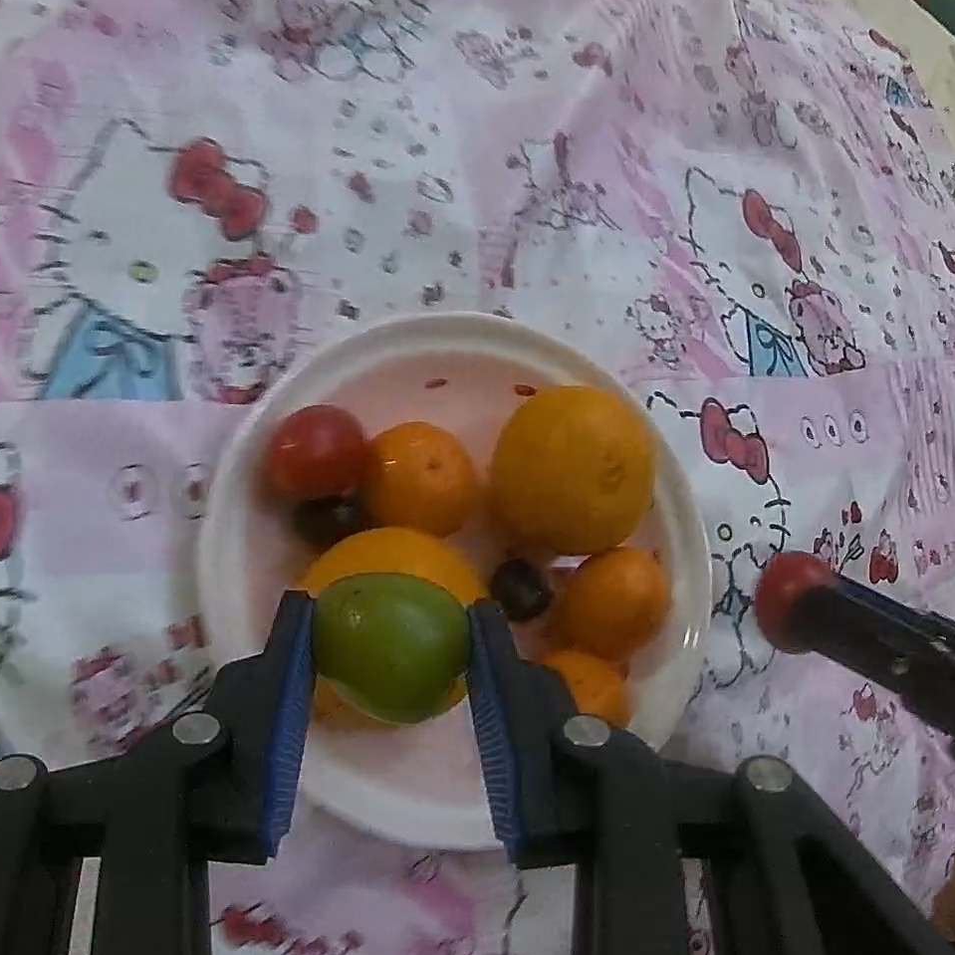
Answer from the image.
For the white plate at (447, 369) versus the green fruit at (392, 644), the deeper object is the white plate.
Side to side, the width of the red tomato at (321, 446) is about 3.3 cm.
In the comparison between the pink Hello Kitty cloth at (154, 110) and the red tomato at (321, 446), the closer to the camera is the red tomato.
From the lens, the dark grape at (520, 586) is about 22.0 cm away.
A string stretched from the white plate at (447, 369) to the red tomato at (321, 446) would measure 7.2 cm.
